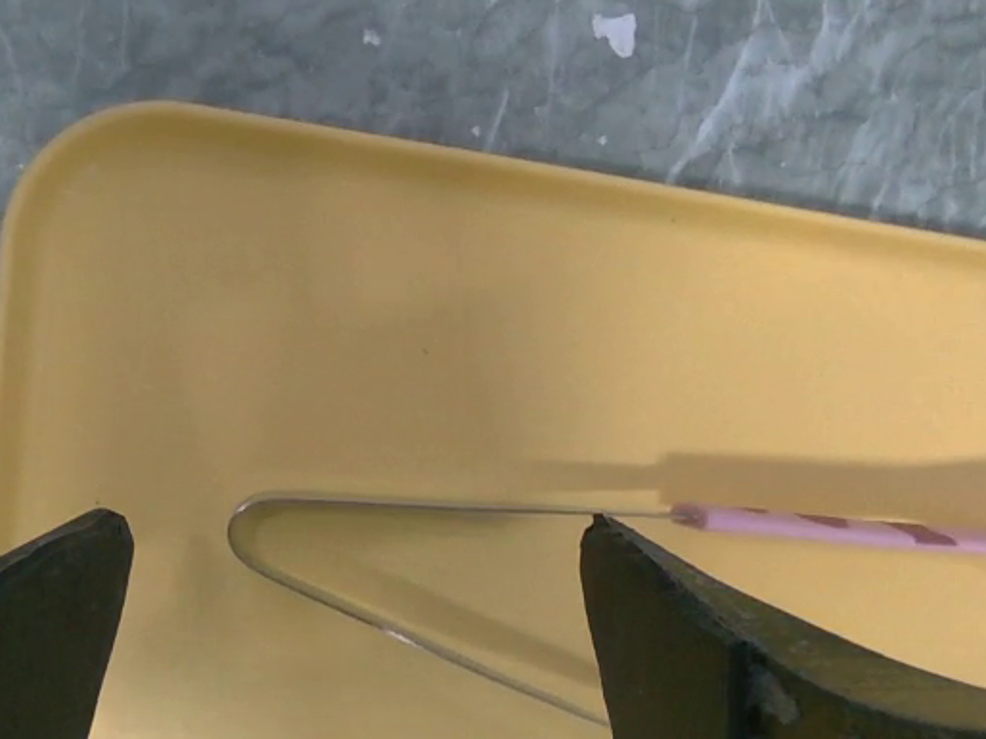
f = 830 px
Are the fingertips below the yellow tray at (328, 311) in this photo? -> Yes.
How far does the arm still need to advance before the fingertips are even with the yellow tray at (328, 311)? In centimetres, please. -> About 6.6 cm along the axis.
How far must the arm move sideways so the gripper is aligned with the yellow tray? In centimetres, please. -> Close to 0.8 cm to the left.
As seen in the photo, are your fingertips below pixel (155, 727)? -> No.
